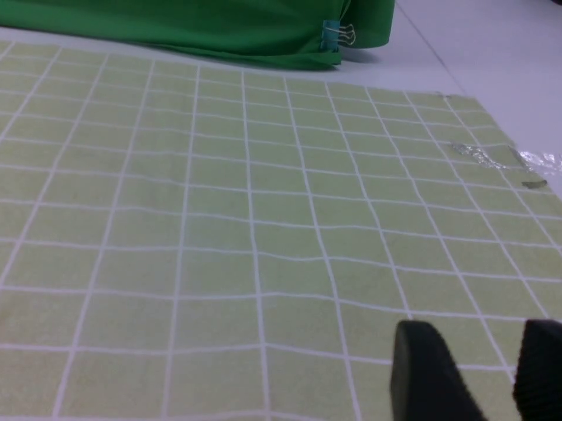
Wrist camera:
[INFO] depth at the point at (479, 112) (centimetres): 61
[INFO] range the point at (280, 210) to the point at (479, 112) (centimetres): 34
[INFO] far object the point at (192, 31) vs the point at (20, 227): point at (192, 31)
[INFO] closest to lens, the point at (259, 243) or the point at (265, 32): point at (259, 243)
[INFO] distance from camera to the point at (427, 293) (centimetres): 35
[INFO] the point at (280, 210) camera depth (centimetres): 39
